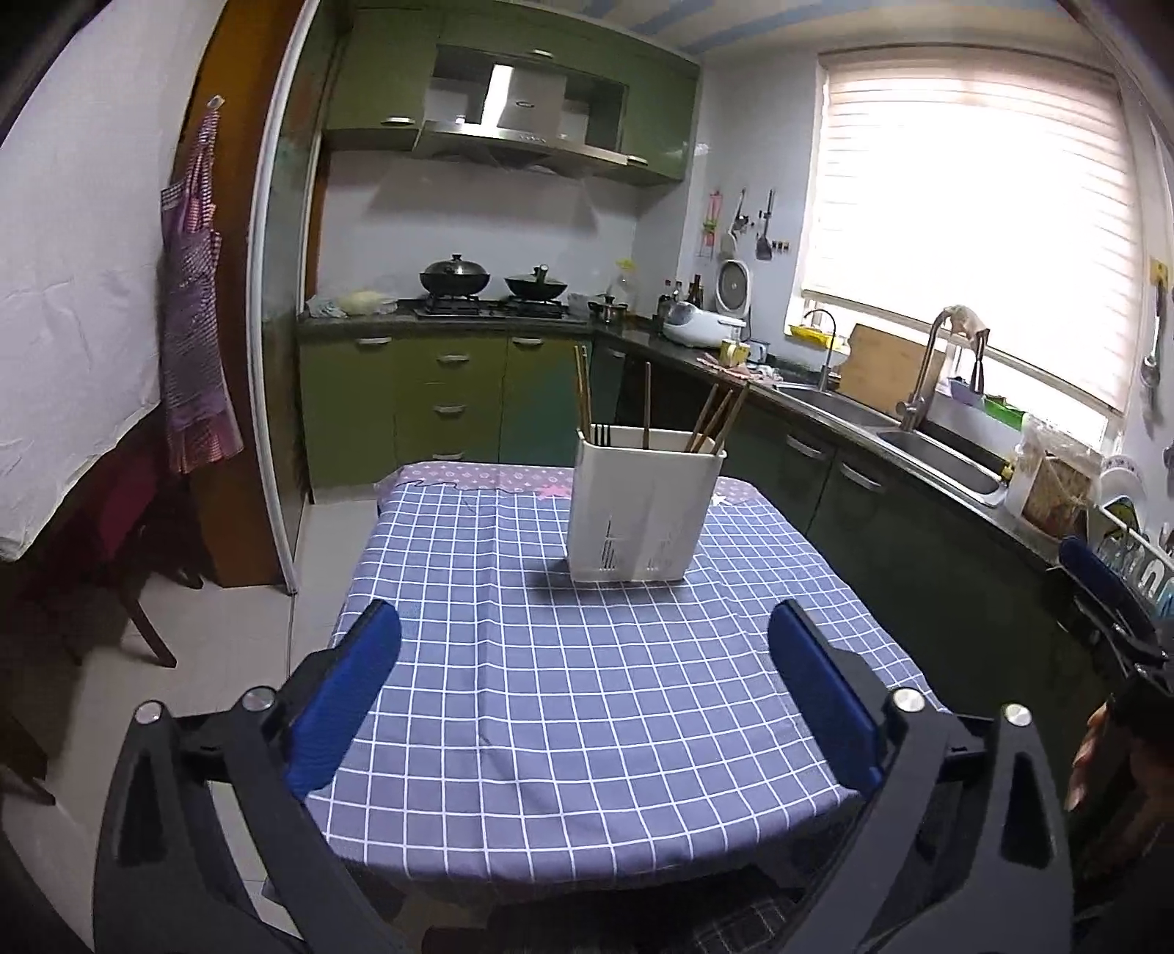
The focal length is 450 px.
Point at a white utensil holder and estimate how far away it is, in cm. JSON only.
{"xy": [637, 505], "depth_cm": 44.3}
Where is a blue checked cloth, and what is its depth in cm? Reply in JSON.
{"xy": [552, 730], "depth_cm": 30.8}
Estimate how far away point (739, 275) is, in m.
1.73
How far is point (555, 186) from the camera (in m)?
2.07
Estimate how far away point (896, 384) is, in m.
1.23
